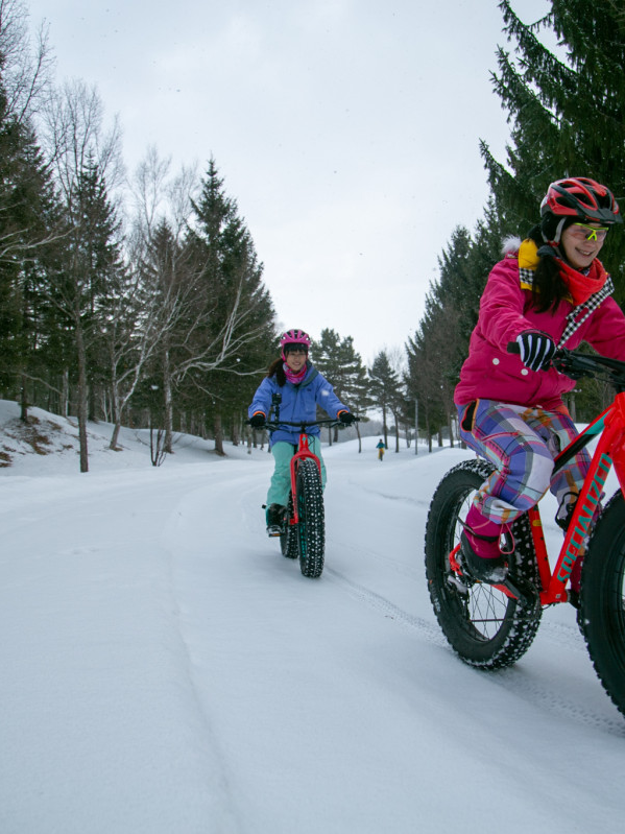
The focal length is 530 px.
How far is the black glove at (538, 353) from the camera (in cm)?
180.9
